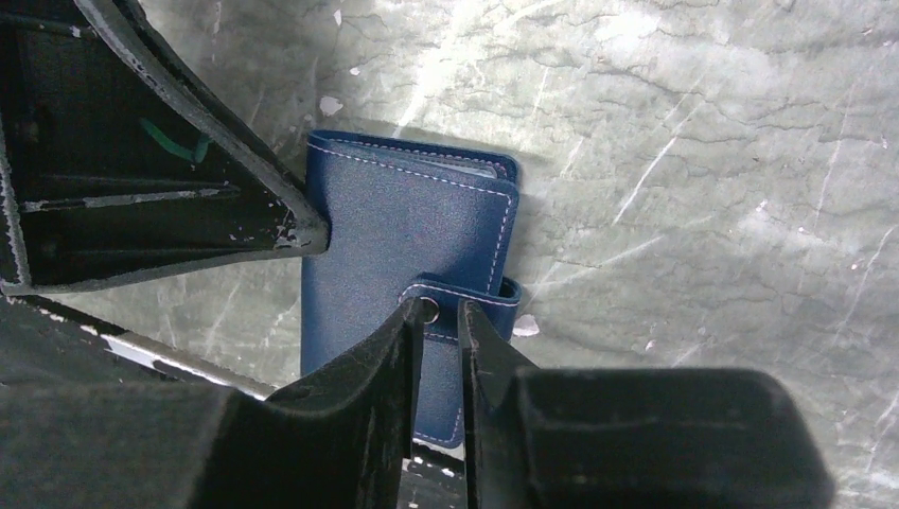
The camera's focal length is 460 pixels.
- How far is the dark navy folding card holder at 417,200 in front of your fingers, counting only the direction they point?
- 2.5 centimetres.
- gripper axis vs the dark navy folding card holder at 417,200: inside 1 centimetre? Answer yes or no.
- No.
